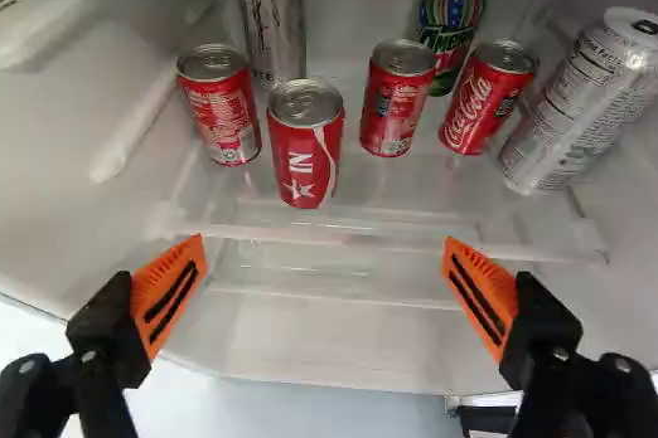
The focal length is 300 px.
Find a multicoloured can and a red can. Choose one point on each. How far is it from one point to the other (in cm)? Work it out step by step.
Multicoloured can: pixel (212, 73), depth ≈ 23.5 cm
Red can: pixel (497, 72), depth ≈ 25.2 cm
Gap across the image ≈ 23.4 cm
Depth gap = 25.2 - 23.5 = 1.7 cm
Total distance = sqrt(gap across the image^2 + depth gap^2) = sqrt(23.4^2 + 1.7^2) = 23.5 cm
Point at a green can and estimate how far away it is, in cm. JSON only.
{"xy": [453, 6], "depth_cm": 30.0}
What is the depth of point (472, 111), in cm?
28.5
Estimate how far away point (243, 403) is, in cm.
48.9
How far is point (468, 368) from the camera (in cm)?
47.2
